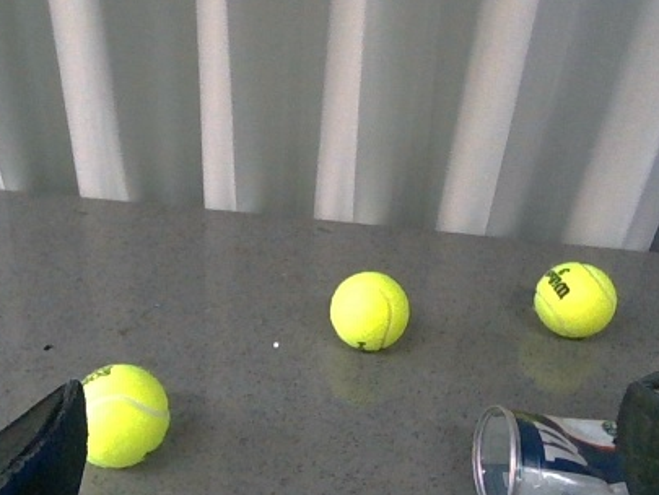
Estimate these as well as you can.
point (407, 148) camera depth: 29 inches
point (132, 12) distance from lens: 26 inches
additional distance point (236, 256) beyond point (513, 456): 12 inches
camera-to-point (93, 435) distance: 15 inches
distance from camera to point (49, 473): 3 inches
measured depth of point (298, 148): 29 inches
